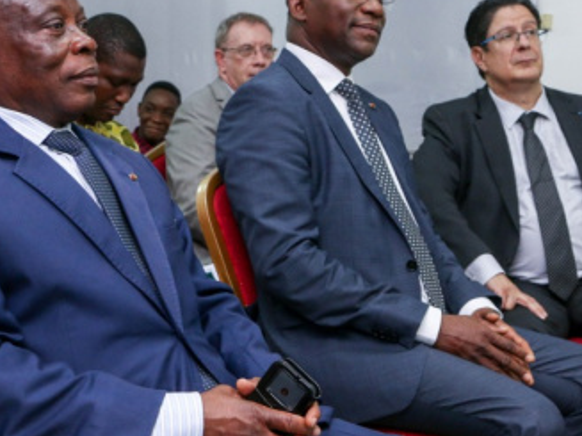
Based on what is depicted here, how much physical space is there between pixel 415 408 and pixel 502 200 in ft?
3.37

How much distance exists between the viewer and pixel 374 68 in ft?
14.6

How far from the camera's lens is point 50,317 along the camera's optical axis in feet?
4.53

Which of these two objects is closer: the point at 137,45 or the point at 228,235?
the point at 228,235

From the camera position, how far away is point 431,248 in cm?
227

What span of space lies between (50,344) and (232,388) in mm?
253

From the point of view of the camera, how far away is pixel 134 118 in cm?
514

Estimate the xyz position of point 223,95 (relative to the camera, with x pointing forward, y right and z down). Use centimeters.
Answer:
(348, -23, -43)

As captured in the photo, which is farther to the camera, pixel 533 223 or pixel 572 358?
pixel 533 223

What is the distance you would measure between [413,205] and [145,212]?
0.85m

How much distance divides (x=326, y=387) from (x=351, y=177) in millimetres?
427

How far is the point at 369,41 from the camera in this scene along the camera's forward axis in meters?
2.25

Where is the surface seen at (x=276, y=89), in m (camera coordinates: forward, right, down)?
(2.08, -0.03, -0.27)

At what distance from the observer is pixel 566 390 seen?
2.16 metres

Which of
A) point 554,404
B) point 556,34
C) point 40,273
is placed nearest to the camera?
point 40,273

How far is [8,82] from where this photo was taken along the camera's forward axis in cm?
150

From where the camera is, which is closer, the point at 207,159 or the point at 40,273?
the point at 40,273

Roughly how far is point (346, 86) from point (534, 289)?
897 millimetres

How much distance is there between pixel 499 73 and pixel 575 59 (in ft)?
4.53

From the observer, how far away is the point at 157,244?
1.52 meters

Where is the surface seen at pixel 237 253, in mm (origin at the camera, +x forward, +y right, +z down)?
(2124, -111, 74)

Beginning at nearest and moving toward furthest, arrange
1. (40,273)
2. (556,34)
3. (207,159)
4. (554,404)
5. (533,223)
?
(40,273), (554,404), (533,223), (207,159), (556,34)

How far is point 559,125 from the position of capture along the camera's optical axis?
9.46 ft
